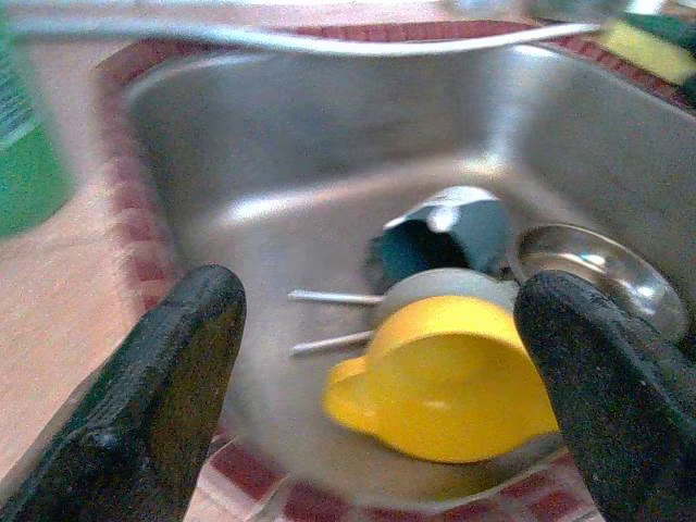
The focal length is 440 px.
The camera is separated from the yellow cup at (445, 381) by 0.230 m.
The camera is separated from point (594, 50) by 0.385 m.
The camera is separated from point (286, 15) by 0.350 m.
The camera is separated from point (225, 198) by 0.357 m.
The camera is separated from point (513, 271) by 0.339 m.
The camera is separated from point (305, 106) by 0.354 m.
